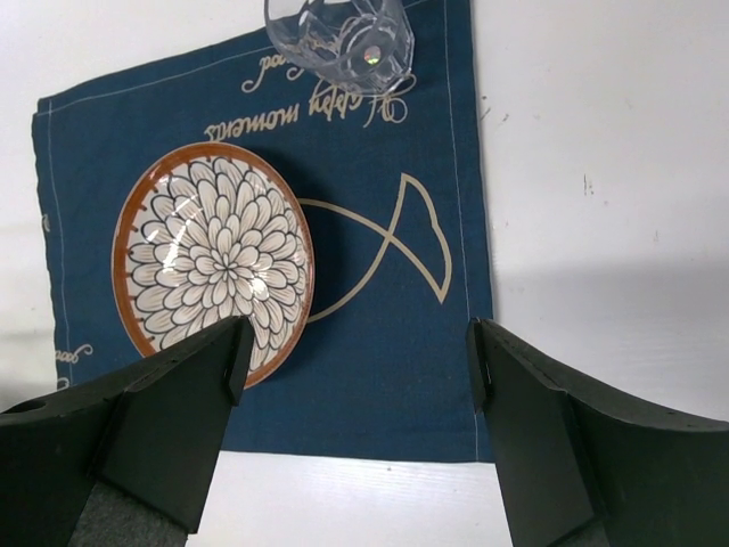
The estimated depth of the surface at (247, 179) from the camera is 36.9 cm.
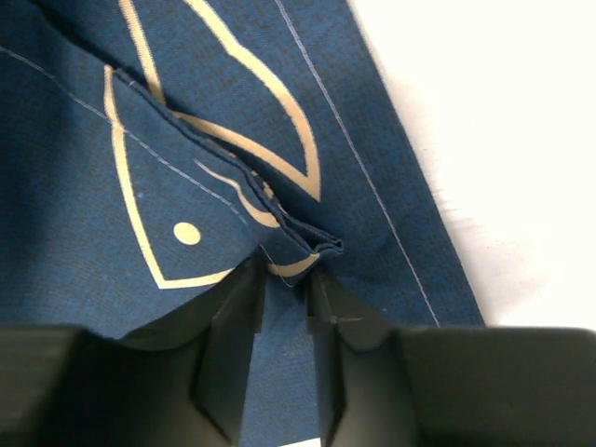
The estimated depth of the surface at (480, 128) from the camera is 12.0 cm.
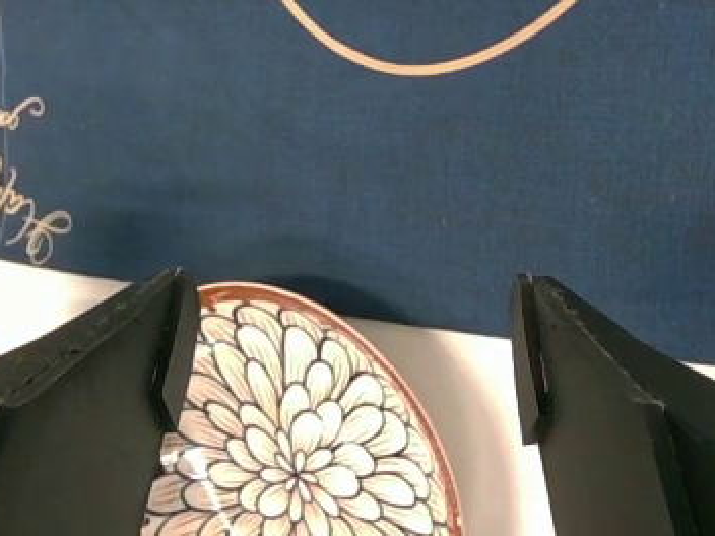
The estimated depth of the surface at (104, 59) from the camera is 43.0 cm.
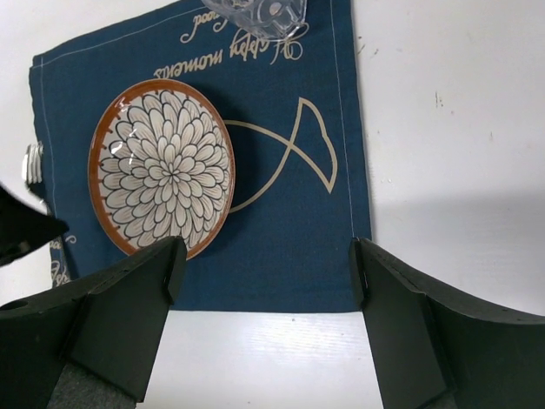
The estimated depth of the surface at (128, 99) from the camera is 39.4 cm.
